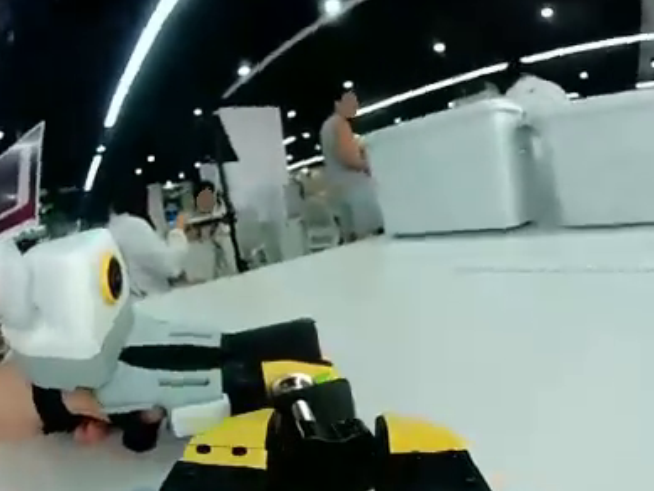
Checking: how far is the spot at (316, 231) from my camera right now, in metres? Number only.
3.884

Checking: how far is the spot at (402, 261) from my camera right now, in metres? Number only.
0.596

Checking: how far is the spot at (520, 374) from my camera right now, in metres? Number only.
0.184

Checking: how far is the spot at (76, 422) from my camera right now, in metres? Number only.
0.152

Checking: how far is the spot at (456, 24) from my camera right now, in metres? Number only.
3.500

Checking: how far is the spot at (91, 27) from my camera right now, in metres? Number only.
2.255

